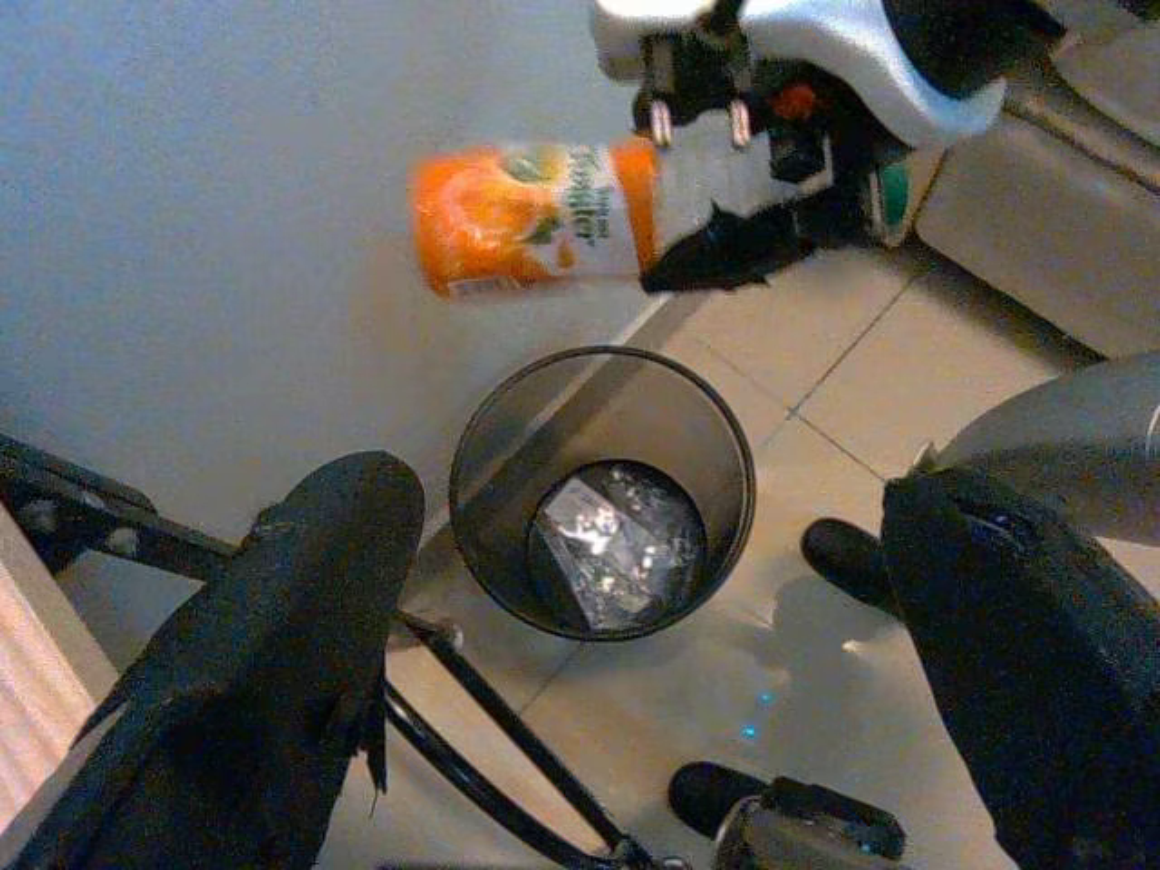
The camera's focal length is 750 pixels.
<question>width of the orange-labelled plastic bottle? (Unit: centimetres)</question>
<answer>About 5.0 centimetres</answer>
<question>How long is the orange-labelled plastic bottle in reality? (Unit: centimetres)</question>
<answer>About 9.1 centimetres</answer>
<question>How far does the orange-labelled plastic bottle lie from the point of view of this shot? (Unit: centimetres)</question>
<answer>About 25.9 centimetres</answer>
